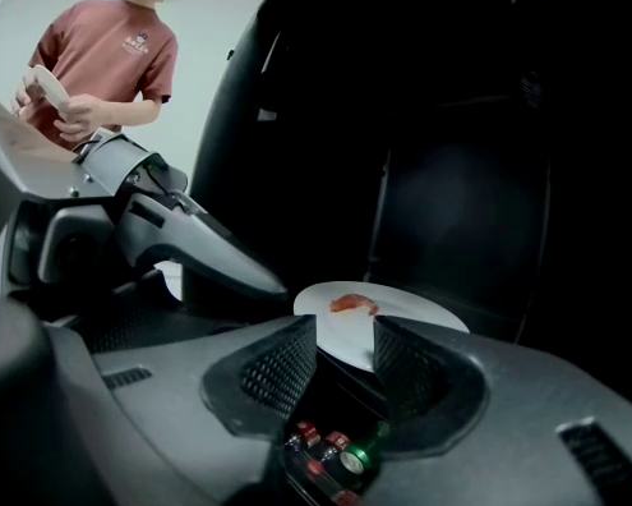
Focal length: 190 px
Operator: Please tell me the depth of the spot at (490, 313) as seen from the camera.
Robot: ~7.9 in.
Operator: dist the spot at (411, 229) to the spot at (252, 271)?
Robot: ~10.4 in.
Operator: If you measured straight from the spot at (378, 194) to the spot at (264, 114) with a ruler, what would you get?
Robot: ~8.9 in.
